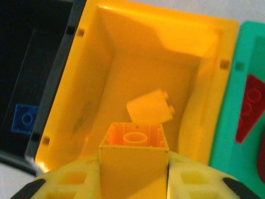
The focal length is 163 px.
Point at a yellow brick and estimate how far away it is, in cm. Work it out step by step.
Position in the image: (133, 157)
Opposite edges: (100, 160), (168, 160)
Span in pixels = 168 - 100 = 68 px
Physical span ≈ 3.1 cm
Depth = focal length × physical span / span in pixels = 163 × 3.1 / 68 = 7.4 cm
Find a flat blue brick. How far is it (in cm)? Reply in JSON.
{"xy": [25, 119], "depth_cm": 18.9}
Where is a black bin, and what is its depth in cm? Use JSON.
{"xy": [53, 83], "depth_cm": 12.9}
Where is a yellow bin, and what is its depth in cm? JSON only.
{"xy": [103, 62], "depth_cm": 17.3}
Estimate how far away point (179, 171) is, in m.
0.069
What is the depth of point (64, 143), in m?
0.140
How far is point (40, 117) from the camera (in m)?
0.127
